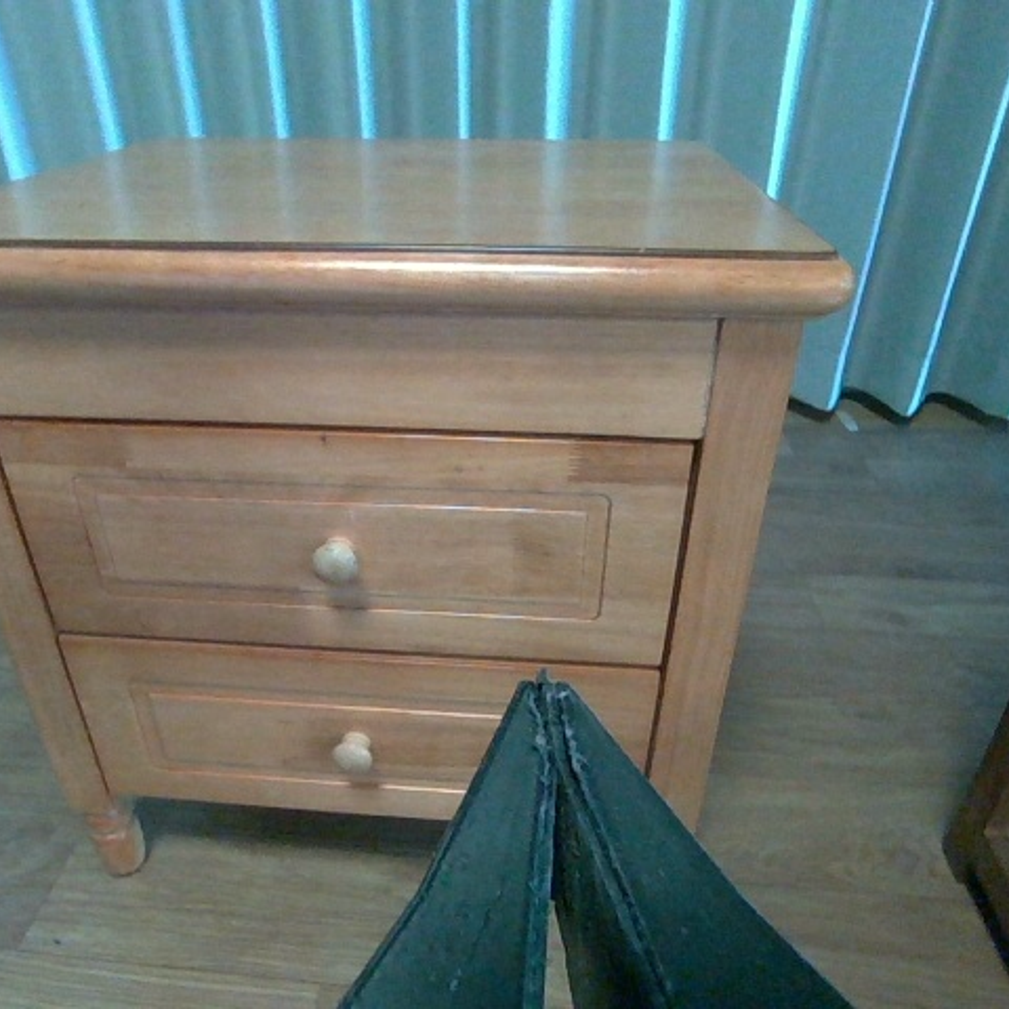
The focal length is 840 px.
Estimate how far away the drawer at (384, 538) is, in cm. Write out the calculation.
Actual span ≈ 36.9 cm
Opposite edges: (20, 518), (677, 555)
Span in pixels = √((677 - 20)² + (555 - 518)²) = 658 px
Depth = focal length · actual span / span in pixels = 840 · 36.9 / 658 = 47.1 cm
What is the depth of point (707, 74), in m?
1.18
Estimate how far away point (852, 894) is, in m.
0.64
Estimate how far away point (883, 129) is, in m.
1.19
